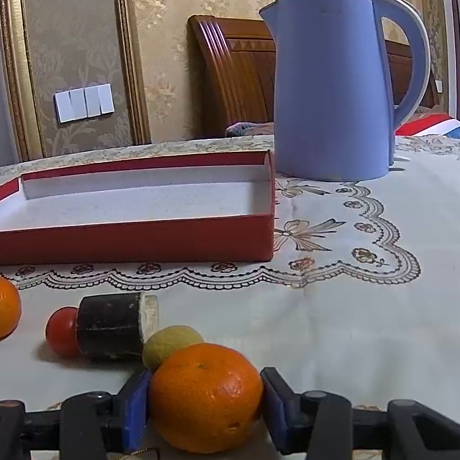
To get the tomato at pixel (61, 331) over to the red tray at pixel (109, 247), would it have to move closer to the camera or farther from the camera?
Farther.
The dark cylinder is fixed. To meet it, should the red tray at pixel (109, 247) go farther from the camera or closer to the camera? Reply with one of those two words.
Closer.
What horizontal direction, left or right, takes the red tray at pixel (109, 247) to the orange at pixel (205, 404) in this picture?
Right.
